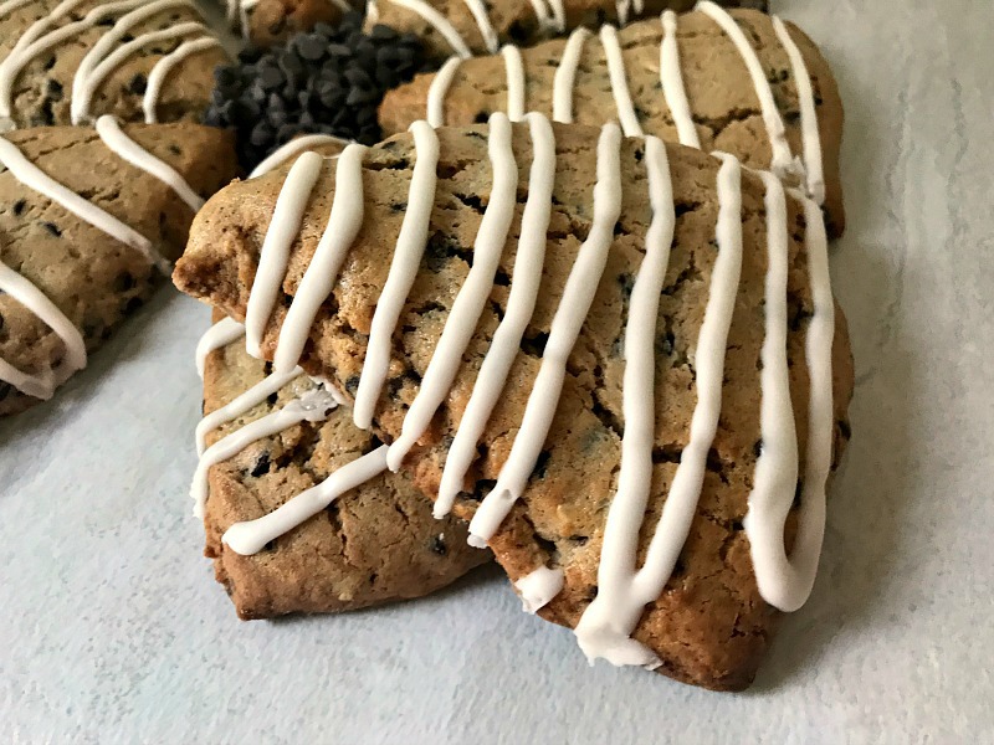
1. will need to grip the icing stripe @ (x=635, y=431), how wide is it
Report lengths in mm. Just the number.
4
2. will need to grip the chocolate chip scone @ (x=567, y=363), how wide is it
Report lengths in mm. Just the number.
63
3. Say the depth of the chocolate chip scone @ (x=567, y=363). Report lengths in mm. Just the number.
184
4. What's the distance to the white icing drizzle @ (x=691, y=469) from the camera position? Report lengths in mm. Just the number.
181
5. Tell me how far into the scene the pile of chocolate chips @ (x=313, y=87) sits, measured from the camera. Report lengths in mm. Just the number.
258
